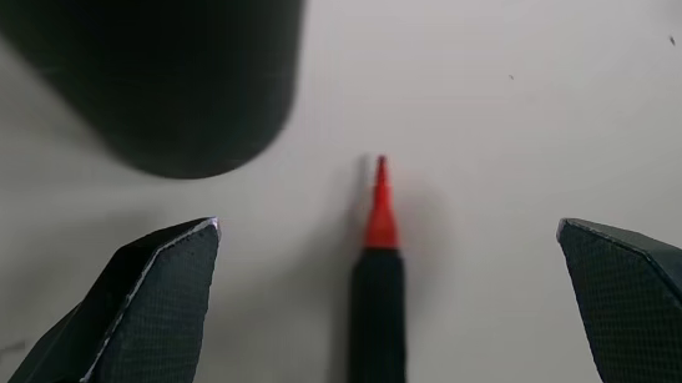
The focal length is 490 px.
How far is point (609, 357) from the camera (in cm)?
8.4
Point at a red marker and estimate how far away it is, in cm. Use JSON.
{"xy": [379, 302], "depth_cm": 12.2}
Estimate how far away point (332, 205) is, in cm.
13.6
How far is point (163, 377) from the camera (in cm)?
7.3
